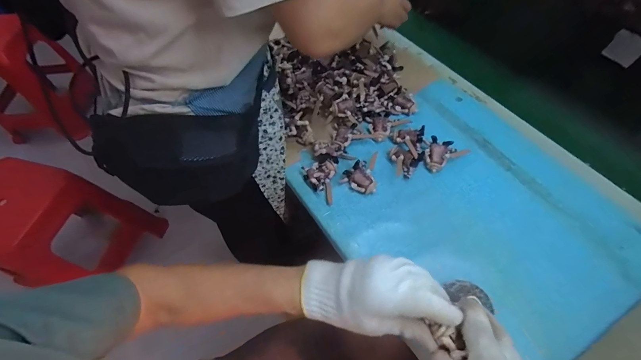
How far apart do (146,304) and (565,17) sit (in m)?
1.00

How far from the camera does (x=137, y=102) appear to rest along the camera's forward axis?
412 mm

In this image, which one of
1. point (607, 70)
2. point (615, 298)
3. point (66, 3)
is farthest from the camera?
point (607, 70)

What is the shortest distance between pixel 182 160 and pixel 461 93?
1.822 feet

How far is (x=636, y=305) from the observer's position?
42.1 cm

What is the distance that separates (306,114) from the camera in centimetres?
62.8

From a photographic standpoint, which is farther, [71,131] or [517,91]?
[71,131]

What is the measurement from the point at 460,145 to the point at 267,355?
515 millimetres

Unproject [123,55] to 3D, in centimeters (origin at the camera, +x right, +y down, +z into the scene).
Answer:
(-23.8, -15.0, 37.7)

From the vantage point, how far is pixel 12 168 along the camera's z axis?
35.67 inches

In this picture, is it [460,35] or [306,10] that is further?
[460,35]

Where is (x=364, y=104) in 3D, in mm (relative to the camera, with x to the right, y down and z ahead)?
(86, -148, 614)

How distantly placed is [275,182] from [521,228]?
422mm

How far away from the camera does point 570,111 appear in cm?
84.8

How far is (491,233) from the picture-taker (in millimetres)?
507

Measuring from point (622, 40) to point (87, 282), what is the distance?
3.240ft

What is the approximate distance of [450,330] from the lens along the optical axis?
309 millimetres

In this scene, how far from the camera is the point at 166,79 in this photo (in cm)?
39.3

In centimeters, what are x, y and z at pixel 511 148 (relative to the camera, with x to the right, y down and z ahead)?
(35.9, -5.9, 58.6)

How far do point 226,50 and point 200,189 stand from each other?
0.628ft

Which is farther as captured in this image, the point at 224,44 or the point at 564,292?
the point at 564,292

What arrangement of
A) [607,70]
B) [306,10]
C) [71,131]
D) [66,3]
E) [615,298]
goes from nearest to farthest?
[306,10] < [66,3] < [615,298] < [607,70] < [71,131]

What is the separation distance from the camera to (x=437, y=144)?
1.836ft
